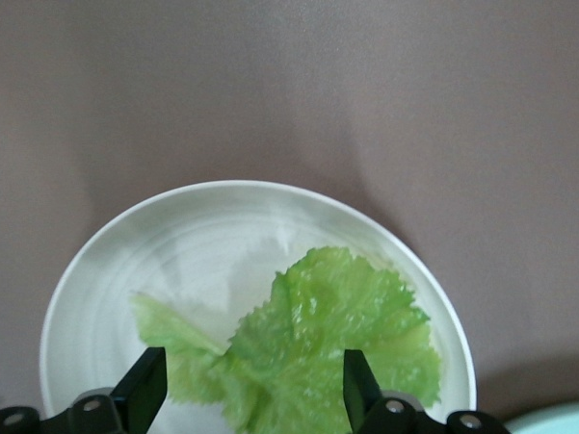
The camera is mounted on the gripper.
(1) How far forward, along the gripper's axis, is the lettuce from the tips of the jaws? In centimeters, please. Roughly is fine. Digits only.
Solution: 2
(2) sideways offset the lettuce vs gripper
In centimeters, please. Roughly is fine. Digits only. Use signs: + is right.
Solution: 1
